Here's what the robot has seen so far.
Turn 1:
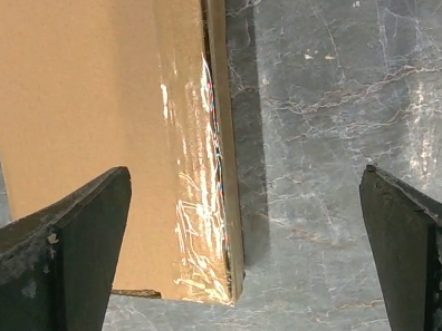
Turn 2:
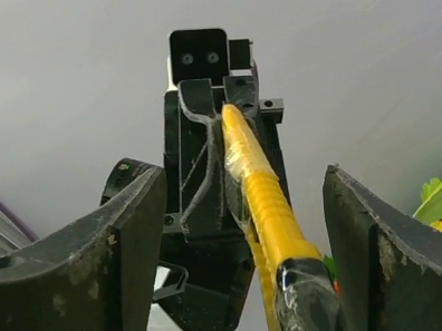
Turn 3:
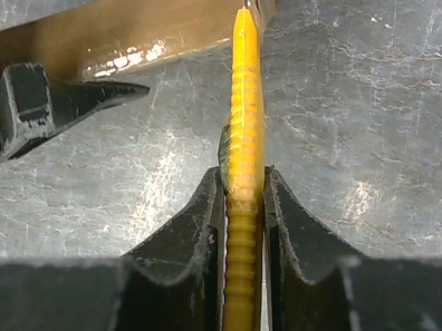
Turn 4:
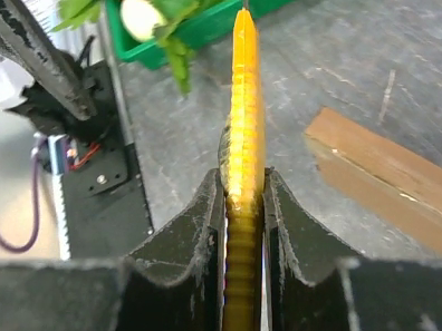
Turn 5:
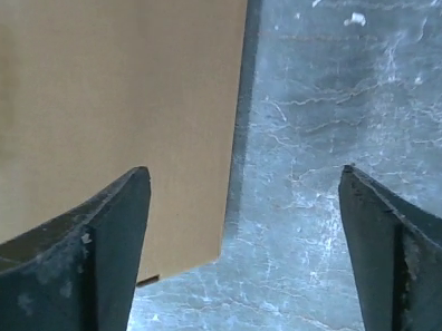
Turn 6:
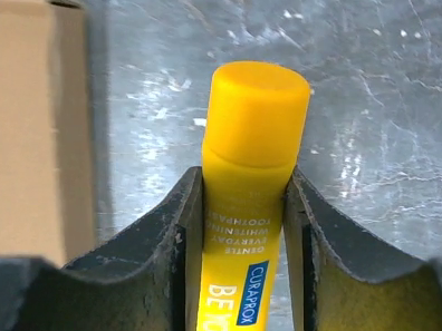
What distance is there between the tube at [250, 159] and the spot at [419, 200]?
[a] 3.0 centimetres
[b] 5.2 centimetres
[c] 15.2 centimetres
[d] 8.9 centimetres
c
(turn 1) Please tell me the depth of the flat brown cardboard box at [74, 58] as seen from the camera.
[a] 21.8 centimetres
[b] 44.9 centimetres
a
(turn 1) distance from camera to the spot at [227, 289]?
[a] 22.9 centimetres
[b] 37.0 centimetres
a
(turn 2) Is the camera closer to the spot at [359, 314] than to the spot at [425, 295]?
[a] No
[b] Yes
a
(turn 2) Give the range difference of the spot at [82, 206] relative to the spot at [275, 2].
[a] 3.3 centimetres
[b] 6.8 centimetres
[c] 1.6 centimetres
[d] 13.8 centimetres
d
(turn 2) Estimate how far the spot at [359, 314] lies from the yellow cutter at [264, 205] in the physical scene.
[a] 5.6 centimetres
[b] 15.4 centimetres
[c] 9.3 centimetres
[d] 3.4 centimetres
d
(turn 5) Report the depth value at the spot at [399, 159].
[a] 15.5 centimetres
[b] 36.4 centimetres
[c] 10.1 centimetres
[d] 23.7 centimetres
d
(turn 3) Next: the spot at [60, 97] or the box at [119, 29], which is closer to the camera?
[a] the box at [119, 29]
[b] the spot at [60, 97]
b
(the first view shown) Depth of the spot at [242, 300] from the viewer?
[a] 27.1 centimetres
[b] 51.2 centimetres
a
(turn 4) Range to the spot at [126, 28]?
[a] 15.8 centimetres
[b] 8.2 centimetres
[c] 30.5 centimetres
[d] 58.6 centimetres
d
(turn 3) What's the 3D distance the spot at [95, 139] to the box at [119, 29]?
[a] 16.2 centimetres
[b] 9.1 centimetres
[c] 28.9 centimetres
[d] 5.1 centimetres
a
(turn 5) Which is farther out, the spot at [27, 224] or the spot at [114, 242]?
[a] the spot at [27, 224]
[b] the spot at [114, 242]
a
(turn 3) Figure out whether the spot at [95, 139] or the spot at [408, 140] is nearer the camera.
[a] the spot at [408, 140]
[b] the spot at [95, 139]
a
